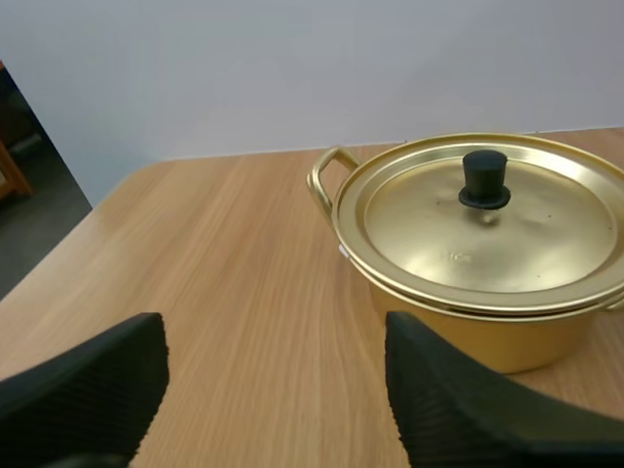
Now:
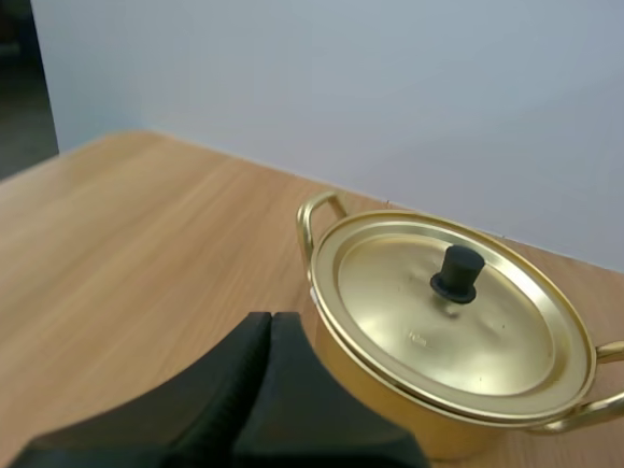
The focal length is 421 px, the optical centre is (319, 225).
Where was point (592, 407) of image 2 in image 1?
out of view
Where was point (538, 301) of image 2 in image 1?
[580, 177]
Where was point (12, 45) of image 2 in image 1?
[33, 137]
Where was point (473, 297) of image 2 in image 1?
[509, 197]
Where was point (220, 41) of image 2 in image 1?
[187, 50]
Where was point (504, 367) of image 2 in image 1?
[563, 255]
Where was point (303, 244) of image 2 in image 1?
[323, 208]
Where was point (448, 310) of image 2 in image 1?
[485, 219]
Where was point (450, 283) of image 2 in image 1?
[479, 192]
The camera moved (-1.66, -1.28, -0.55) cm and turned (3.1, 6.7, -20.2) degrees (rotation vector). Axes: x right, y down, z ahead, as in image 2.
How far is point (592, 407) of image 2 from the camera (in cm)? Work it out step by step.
Match in image 1: out of view, so can't triangulate
Depth ≈ 20.0 cm
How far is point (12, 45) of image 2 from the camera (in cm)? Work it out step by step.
Match in image 1: (33, 137)
Lens distortion: small
Without the rotation = (33, 137) rotated by (-3.1, -6.7, 20.2) degrees = (11, 45)
Disparity in x = 11 - 12 = -1 px, too small to triangulate
Depth ≈ 326.4 cm
